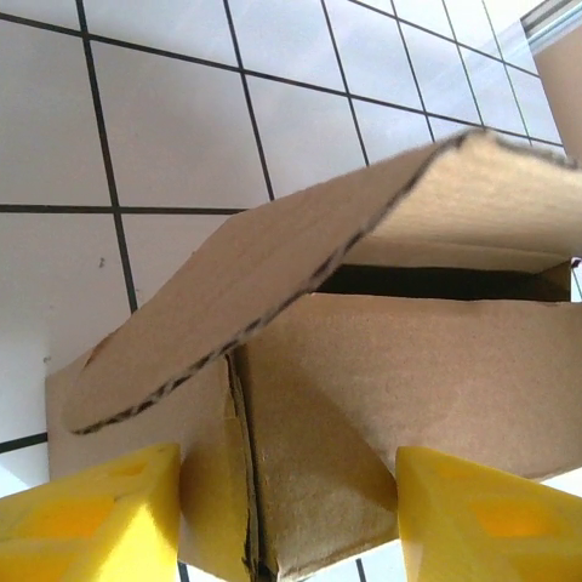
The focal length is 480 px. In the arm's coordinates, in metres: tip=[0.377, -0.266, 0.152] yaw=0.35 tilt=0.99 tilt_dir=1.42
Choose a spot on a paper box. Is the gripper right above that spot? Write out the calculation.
Paper box: pixel (445, 344)
Where the gripper would land: (287, 468)
Offset right in the picture ≈ 0.034 m
Offset up in the picture ≈ 0.027 m
Picture right, in the arm's axes = (cos(yaw), sin(yaw)) = (cos(0.35), sin(0.35)) = (0.939, 0.343)
Picture up, in the arm's axes = (-sin(yaw), cos(yaw)) = (-0.343, 0.939)
Move = offset right × picture right + offset up × picture up = 0.034 × (0.939, 0.343) + 0.027 × (-0.343, 0.939) = (0.023, 0.037) m
Target = tip + move = (0.377, -0.266) + (0.023, 0.037) = (0.400, -0.229) m
Length of the move = √(0.023² + 0.037²) = 0.044 m
Lined up (within 0.02 m)? 0.044 ≥ 0.02, so no
